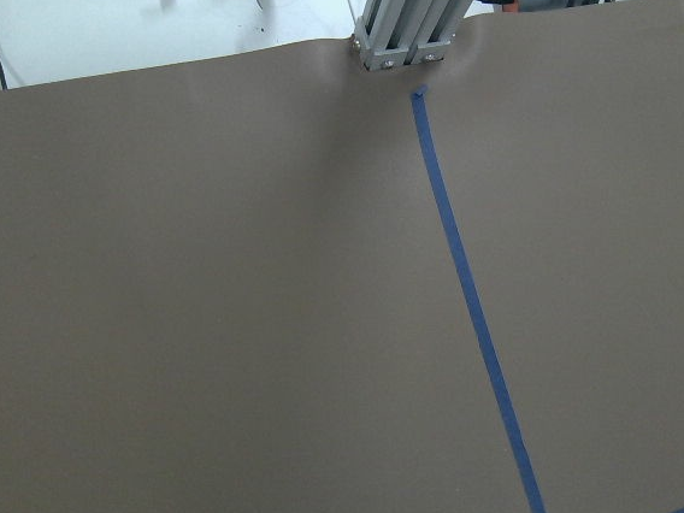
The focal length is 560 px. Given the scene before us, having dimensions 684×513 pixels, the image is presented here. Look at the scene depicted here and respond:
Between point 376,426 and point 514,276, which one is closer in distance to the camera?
point 376,426

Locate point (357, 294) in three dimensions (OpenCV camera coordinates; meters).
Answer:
(0.010, 0.026, 0.386)

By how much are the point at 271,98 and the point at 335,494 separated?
0.28 metres

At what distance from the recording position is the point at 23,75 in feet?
1.60

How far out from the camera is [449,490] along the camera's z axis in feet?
1.21

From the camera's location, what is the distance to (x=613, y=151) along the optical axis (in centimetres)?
44.0

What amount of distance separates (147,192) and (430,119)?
0.686 feet

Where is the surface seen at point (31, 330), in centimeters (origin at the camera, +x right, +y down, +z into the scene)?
(-19.2, 4.6, 35.1)

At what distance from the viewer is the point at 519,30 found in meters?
0.45

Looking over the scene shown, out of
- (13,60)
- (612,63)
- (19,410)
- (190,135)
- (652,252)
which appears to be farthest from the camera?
(13,60)

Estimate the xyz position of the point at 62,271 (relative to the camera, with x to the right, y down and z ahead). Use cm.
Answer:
(-17.8, 1.0, 36.1)

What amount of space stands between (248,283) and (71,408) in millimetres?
131

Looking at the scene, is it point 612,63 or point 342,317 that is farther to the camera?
point 612,63

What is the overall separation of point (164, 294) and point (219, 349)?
0.05 m

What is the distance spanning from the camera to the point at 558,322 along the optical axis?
0.40 m

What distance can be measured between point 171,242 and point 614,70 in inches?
14.75

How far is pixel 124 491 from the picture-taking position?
0.34m

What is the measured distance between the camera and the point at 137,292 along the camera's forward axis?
365 millimetres

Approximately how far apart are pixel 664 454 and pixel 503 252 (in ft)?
0.61

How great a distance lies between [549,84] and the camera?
1.454ft

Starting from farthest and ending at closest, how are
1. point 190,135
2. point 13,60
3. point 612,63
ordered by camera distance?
1. point 13,60
2. point 612,63
3. point 190,135

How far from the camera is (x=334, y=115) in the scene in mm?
410

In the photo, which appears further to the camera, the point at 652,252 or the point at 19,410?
the point at 652,252
